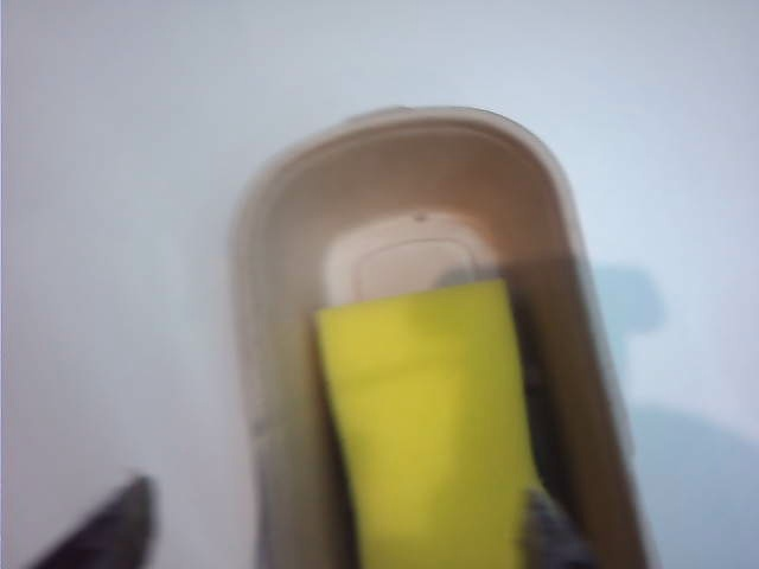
distance from fingertips to the sponge located at (422, 372) in mm? Tell me briefly.

Around 89 millimeters to the sponge located at (422, 372).

